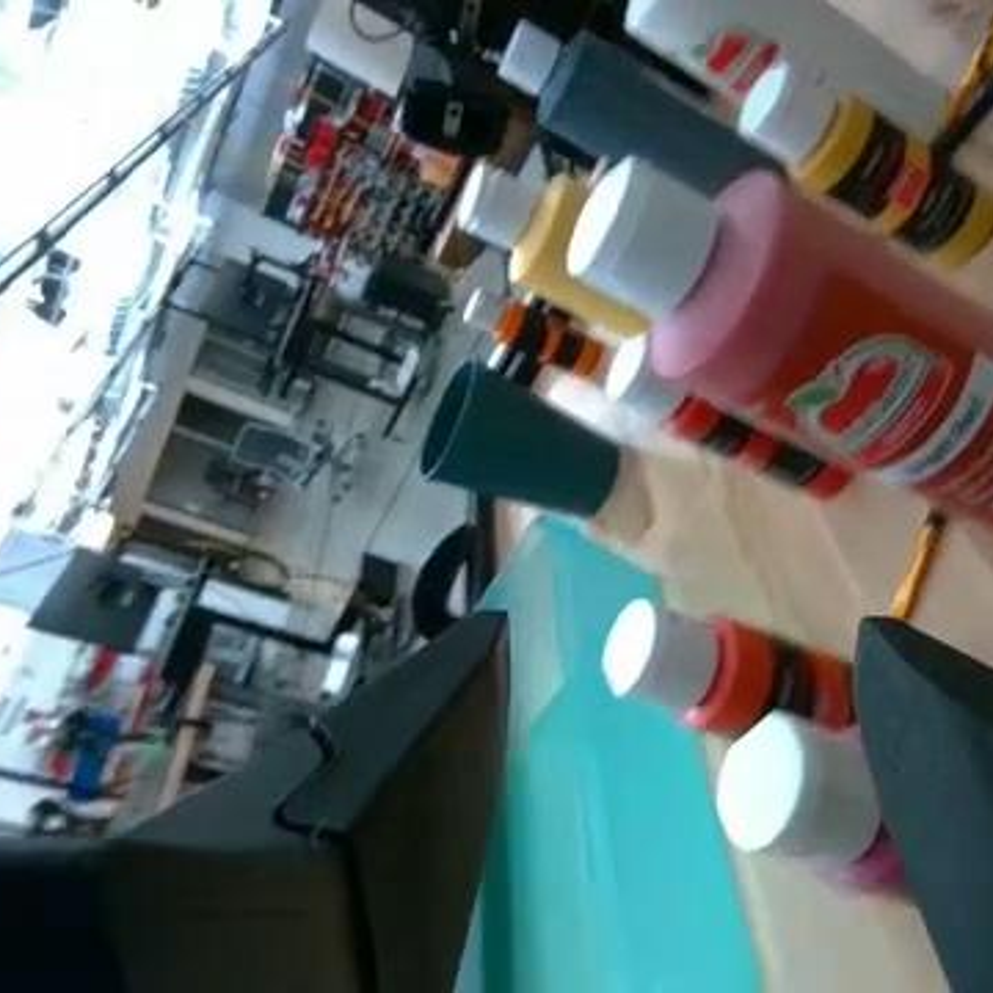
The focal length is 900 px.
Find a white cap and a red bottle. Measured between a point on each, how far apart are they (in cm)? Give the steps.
White cap: at (646, 224), depth ≈ 18.1 cm
Red bottle: at (812, 332), depth ≈ 18.5 cm
Offset across the image ≈ 4.0 cm
Depth offset = 18.5 - 18.1 = 0.4 cm
Straight-line distance = √(offset across the image² + depth offset²) = √(4.0² + 0.4²) = 4.0 cm
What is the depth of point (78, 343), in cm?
401.0
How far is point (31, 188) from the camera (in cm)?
380.3
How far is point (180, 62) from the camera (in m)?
4.020
